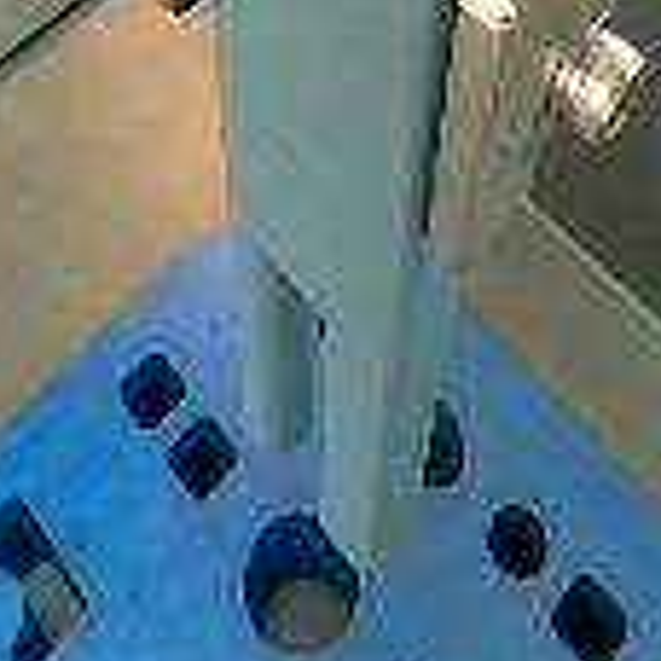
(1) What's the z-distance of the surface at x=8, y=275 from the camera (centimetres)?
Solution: 45.7 centimetres
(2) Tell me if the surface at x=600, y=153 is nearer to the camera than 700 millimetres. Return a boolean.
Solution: true
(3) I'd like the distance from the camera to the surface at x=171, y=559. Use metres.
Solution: 0.343 metres
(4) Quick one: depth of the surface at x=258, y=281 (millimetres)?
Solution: 189 millimetres
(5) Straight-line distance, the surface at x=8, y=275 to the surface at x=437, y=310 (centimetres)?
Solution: 35.2 centimetres
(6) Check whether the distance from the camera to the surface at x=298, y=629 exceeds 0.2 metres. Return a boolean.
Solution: true
